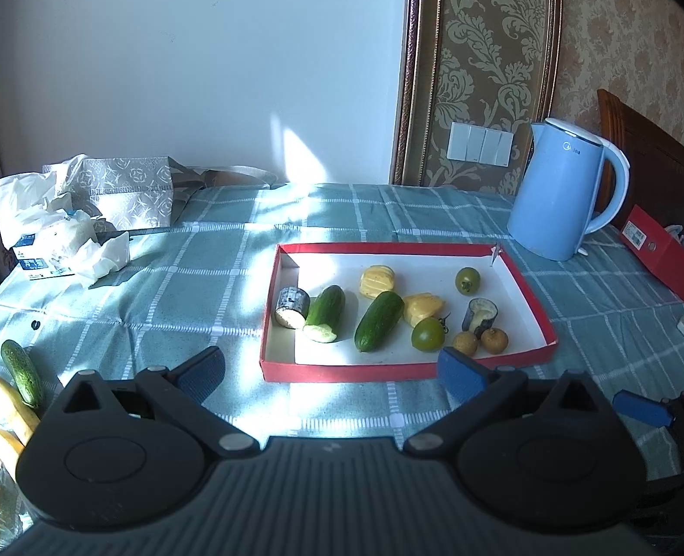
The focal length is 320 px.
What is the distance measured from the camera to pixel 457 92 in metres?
0.592

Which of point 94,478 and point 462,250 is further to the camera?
point 462,250

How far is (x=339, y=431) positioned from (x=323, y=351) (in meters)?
0.088

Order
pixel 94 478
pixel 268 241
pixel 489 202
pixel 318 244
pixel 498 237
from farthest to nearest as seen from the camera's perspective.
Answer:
pixel 489 202, pixel 498 237, pixel 268 241, pixel 318 244, pixel 94 478

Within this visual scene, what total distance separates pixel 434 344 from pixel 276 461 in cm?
27.9

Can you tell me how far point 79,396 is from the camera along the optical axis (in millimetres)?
68

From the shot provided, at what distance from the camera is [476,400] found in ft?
0.248

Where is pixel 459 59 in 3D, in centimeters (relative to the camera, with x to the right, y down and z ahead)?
(25.7, -46.5, 54.4)

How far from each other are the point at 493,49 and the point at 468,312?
1.997 feet

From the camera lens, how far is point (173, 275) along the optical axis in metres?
0.392

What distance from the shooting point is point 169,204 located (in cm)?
46.3

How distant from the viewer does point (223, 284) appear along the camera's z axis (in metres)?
0.388

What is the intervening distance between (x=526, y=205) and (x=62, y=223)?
0.759 metres

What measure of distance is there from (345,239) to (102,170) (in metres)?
0.429

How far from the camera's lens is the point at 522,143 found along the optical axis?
0.673m

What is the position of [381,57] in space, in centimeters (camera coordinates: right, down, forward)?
(9.0, -48.0, 58.2)

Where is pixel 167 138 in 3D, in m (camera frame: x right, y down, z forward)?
(-0.433, -0.346, 0.667)

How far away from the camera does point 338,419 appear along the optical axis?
26.5cm

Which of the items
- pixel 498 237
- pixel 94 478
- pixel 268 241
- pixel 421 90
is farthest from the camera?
pixel 421 90

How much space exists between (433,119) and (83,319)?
2.431 ft

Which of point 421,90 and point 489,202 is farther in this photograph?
point 489,202

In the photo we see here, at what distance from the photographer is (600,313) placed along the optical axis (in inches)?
14.99

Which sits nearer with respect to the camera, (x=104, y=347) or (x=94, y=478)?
(x=94, y=478)
